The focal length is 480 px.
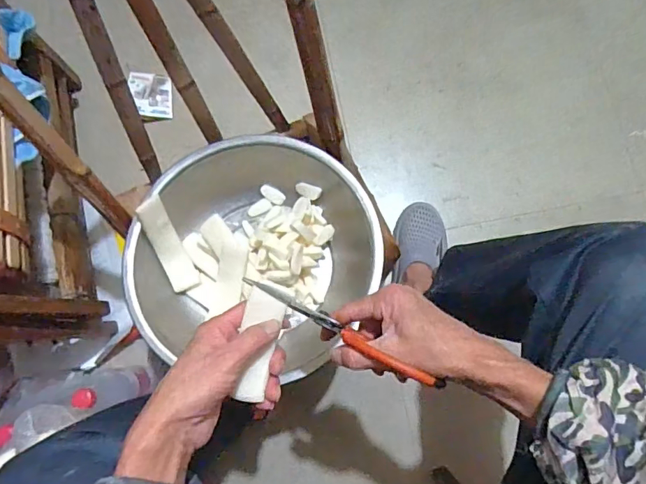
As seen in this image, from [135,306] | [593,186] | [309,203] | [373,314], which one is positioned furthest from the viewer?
[593,186]

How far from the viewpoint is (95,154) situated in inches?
42.73

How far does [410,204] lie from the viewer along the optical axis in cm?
99.0

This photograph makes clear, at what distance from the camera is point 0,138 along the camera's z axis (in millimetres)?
681

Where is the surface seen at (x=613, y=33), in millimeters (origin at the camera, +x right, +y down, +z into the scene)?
(669, -480, 1075)

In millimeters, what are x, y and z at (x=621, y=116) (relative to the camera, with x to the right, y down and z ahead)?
(640, -270, 1002)

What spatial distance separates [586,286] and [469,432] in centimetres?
51.0

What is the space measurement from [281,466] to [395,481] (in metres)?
0.218

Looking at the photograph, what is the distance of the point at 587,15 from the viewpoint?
3.563 feet

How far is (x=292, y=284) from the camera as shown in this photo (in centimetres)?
66.7

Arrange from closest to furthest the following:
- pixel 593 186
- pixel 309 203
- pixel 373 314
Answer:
1. pixel 373 314
2. pixel 309 203
3. pixel 593 186

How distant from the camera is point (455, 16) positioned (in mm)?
1081

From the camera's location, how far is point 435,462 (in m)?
0.881

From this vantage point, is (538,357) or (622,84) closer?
(538,357)

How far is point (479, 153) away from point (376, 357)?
28.63 inches

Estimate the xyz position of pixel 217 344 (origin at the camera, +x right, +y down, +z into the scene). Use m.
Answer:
(-0.094, 0.093, 0.433)

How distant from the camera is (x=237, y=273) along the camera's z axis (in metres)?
0.682

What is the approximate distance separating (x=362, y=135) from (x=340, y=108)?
7.6cm

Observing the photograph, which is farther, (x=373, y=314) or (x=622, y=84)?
(x=622, y=84)

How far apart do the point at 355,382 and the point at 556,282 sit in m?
0.550

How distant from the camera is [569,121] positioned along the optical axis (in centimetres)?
101.5

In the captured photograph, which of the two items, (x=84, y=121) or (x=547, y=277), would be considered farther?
(x=84, y=121)

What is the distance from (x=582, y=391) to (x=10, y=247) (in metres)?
0.697
